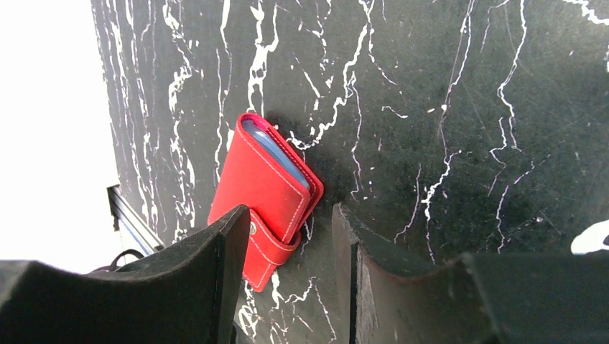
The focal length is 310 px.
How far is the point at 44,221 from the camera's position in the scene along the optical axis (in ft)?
1.678

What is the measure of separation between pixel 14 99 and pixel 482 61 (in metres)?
0.582

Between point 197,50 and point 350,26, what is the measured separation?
153 mm

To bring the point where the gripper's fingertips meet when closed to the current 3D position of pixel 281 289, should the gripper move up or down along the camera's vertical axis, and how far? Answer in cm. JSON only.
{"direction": "down", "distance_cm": 7.0}

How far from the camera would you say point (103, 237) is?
0.592 meters

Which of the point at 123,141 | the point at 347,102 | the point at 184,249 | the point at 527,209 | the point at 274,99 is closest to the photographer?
the point at 184,249

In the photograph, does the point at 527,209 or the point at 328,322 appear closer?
the point at 527,209

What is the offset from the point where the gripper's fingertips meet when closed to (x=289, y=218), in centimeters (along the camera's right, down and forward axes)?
(-0.1, 0.7, 2.8)

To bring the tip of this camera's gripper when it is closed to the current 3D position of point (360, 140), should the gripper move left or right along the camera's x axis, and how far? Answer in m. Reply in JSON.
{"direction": "right", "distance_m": 0.035}

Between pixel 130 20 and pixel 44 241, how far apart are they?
419 mm

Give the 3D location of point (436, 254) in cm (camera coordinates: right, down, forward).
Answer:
(5.9, 3.6, 14.0)

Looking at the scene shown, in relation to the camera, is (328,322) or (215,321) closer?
(215,321)

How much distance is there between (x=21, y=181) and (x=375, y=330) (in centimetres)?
60.8

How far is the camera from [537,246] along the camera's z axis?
11.1 centimetres

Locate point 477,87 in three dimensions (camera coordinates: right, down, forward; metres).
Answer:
(0.063, -0.033, 0.114)

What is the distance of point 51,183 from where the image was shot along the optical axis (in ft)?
1.644

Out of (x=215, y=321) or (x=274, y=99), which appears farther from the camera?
(x=274, y=99)

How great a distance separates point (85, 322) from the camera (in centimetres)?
4.2

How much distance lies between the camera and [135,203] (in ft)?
1.583

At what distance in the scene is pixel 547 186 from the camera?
0.105 metres

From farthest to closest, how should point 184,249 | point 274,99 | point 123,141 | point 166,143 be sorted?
point 123,141
point 166,143
point 274,99
point 184,249

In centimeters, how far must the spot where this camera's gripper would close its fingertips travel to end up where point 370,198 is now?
4.3

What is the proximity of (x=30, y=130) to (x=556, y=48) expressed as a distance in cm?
61.1

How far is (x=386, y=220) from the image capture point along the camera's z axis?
15.5 cm

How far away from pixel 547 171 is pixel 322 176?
0.105 meters

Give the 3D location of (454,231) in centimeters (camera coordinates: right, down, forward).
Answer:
(6.4, 2.4, 13.1)

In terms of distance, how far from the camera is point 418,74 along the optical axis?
0.128m
